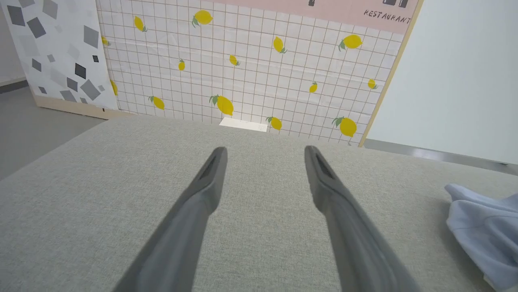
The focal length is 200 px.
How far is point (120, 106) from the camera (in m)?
1.033
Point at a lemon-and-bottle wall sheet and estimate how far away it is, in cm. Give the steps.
Position in the image: (260, 65)
Endpoints: (104, 47), (382, 88)
Span in pixels = √((382 − 104)² + (88 − 47)²) = 281 px
Real span ≈ 125.3 cm
Distance from the camera = focal length × real span / span in pixels = 200 × 125.3 / 281 = 89.2 cm
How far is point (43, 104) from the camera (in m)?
1.091
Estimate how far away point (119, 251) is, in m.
0.186
